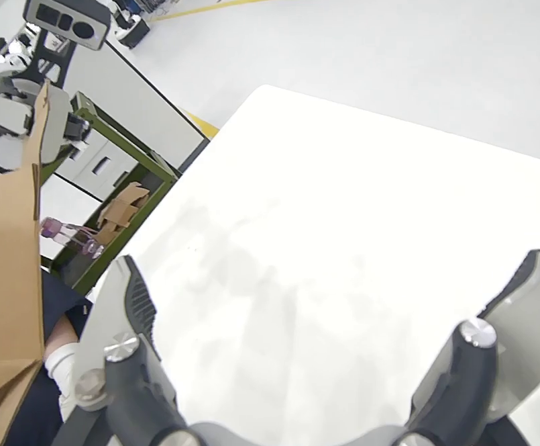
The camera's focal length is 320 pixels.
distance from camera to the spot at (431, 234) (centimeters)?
32.5
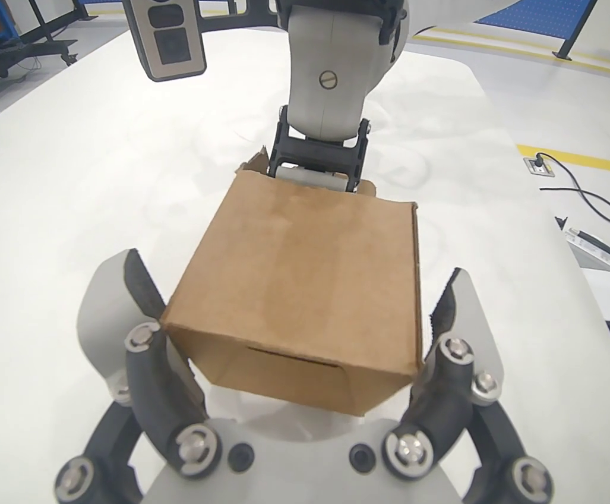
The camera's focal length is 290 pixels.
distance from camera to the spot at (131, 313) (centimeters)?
8.7
